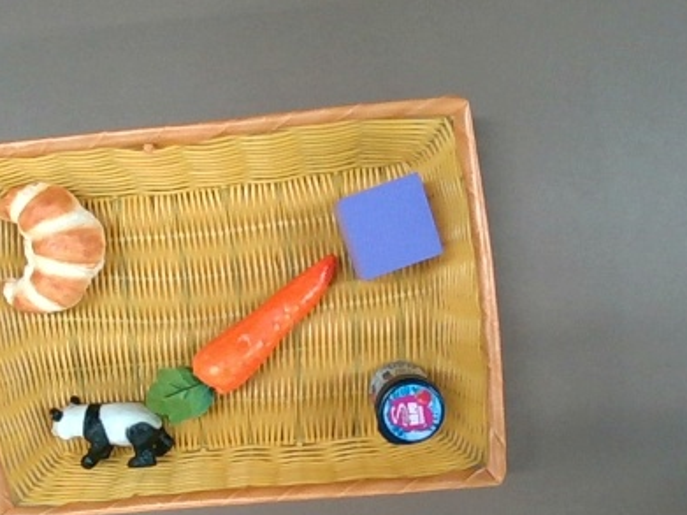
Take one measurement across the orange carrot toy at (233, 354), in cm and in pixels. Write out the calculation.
Actual size ≈ 16.0 cm
Edge pixels: (154, 410), (326, 291)
Size in pixels = √((326 - 154)² + (410 - 291)²) = 209 px
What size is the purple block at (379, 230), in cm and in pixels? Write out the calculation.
Actual size ≈ 6.3 cm
Edge pixels: (346, 242), (431, 212)
Size in pixels = √((431 - 346)² + (242 - 212)²) = 90 px
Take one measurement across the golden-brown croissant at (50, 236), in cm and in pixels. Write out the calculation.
Actual size ≈ 9.4 cm
Edge pixels: (45, 184), (59, 309)
Size in pixels = √((59 - 45)² + (309 - 184)²) = 126 px
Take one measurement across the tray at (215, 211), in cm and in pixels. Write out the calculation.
Actual size ≈ 27.8 cm
Edge pixels: (200, 123), (241, 502)
Size in pixels = √((241 - 200)² + (502 - 123)²) = 381 px
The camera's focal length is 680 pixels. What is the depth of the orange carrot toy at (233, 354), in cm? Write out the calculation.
Depth = focal length × actual size / size in pixels = 680 × 16.0 / 209 = 52.1 cm
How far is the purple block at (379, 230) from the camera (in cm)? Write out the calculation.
Depth = focal length × actual size / size in pixels = 680 × 6.3 / 90 = 47.6 cm
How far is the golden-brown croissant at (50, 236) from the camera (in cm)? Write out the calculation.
Depth = focal length × actual size / size in pixels = 680 × 9.4 / 126 = 50.7 cm
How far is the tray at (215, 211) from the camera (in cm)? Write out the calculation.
Depth = focal length × actual size / size in pixels = 680 × 27.8 / 381 = 49.6 cm
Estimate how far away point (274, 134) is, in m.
0.484
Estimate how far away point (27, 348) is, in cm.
55.7
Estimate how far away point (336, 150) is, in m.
0.510
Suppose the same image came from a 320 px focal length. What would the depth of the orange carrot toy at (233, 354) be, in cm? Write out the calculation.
Depth = focal length × actual size / size in pixels = 320 × 16.0 / 209 = 24.5 cm
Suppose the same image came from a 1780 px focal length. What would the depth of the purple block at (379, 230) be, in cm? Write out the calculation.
Depth = focal length × actual size / size in pixels = 1780 × 6.3 / 90 = 124.6 cm
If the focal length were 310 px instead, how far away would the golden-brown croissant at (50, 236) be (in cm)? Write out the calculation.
Depth = focal length × actual size / size in pixels = 310 × 9.4 / 126 = 23.1 cm
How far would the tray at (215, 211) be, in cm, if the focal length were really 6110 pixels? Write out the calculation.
Depth = focal length × actual size / size in pixels = 6110 × 27.8 / 381 = 445.8 cm
